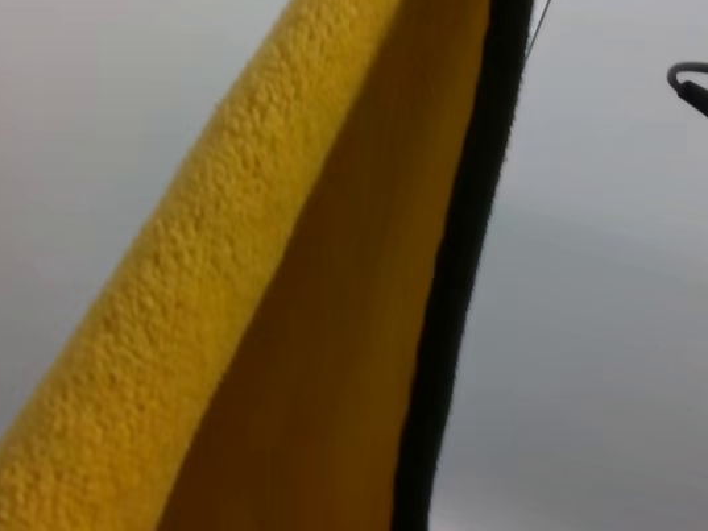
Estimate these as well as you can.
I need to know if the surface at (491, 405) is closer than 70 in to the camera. Yes.
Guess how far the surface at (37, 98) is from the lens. Around 471 mm.
